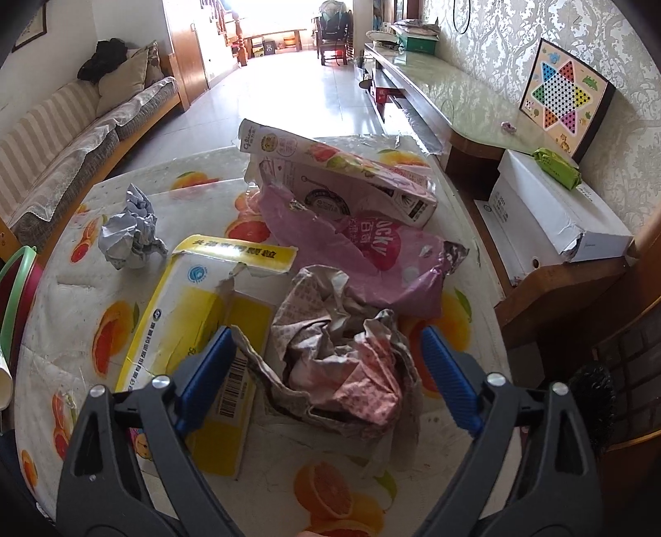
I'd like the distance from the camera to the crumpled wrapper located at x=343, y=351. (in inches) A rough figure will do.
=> Estimated at 4 in.
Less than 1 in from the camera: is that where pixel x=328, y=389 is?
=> no
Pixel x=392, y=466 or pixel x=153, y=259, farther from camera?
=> Pixel x=153, y=259 is deeper.
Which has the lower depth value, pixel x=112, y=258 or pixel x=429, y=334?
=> That's pixel x=429, y=334.
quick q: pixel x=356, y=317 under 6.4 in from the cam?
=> yes
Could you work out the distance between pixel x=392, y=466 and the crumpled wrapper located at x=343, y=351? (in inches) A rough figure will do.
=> They're about 3 in apart.
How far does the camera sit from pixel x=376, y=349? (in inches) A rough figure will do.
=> 4 in from the camera.
